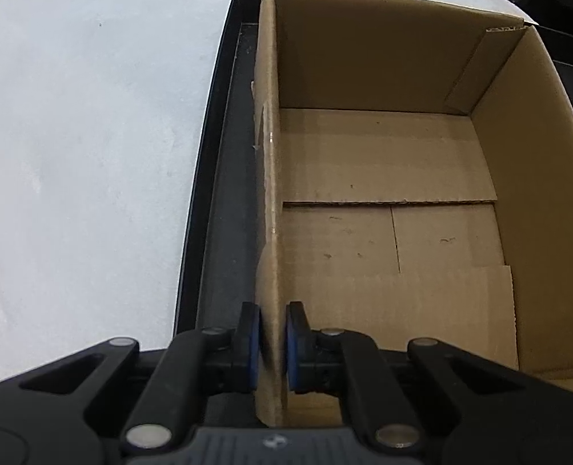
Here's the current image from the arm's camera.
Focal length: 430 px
### Which object has the greater depth, the point at (312, 364) or the point at (459, 315)?
point at (459, 315)

### Give me the depth of the point at (382, 370). Use m. Digits only.
0.084

### In three-dimensional space, how far apart are the point at (302, 371) and the point at (312, 364) (m)? Digits only.
0.003

### Let me know the depth of the point at (333, 197). Use m. Digits only.
0.238

### Estimate the extra distance from the camera to the point at (491, 15) compared with the point at (302, 371). Use m. Digits only.
0.090

### how far is it the point at (459, 179) to the point at (491, 15)
Use m. Digits only.
0.101

### Using depth, how far is the point at (333, 197) from the point at (382, 370) (m)? Digits only.
0.162

